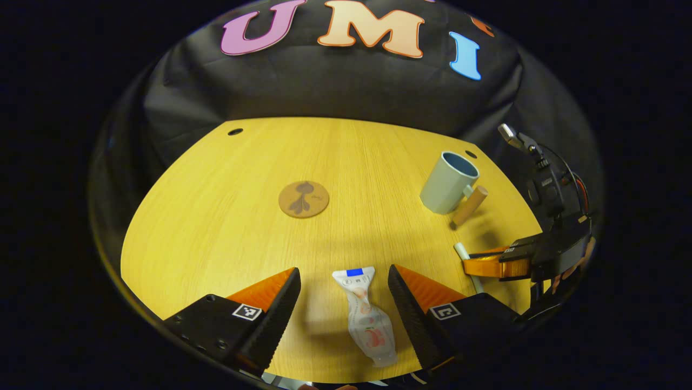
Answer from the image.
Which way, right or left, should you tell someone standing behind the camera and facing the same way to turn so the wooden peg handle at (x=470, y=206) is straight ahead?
right
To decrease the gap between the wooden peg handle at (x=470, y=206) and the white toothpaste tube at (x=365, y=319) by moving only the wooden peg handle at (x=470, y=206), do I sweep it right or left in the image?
left
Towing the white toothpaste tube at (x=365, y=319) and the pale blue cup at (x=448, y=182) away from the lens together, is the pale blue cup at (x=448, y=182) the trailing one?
no
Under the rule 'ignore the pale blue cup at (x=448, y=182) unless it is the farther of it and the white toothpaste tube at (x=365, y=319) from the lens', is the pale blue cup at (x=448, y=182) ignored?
no
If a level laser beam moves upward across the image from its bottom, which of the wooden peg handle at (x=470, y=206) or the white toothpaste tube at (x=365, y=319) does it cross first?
the white toothpaste tube
